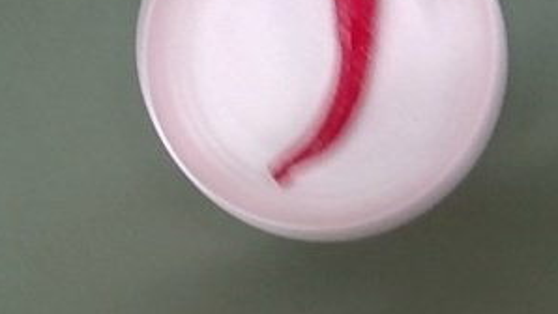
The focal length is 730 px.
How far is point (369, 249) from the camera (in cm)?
42.4
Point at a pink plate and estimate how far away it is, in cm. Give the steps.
Pixel: (238, 53)
Edge pixels: (137, 52), (504, 52)
Apparent size = 504 - 137 = 367 px
Actual size: about 19.6 cm
Depth = focal length * actual size / apparent size = 730 * 19.6 / 367 = 39.0 cm
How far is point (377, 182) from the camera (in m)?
0.407
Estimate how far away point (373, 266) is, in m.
0.425
